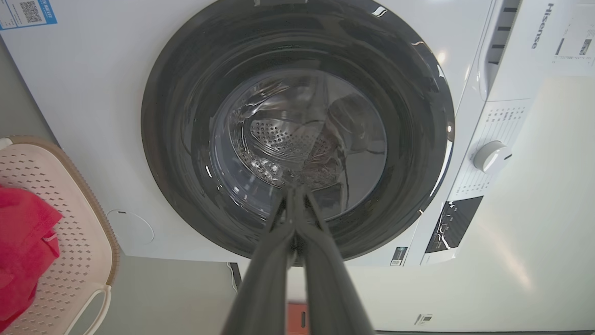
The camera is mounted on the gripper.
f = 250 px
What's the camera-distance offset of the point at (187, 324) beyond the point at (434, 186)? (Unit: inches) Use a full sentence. The depth of the point at (187, 324) exceeds that of the point at (434, 186) by 21.7 inches.
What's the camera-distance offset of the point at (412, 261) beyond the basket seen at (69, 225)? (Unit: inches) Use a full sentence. The depth of the point at (412, 261) exceeds that of the basket seen at (69, 225) by 6.0 inches.
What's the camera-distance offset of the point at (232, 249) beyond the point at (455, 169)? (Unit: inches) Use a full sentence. The depth of the point at (232, 249) exceeds that of the point at (455, 169) by 2.9 inches.
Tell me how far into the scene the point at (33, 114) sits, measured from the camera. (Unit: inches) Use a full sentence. The point at (33, 114) lies at roughly 16.2 inches from the camera.
